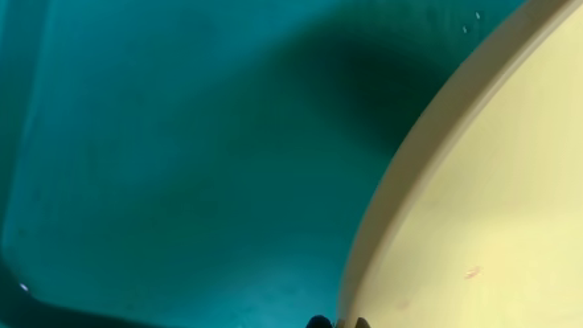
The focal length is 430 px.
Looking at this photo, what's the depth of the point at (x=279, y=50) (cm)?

22.2

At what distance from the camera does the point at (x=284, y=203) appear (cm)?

23.5

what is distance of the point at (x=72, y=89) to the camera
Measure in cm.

21.5

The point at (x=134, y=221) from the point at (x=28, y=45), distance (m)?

0.093

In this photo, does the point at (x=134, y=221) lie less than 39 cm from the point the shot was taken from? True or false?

true

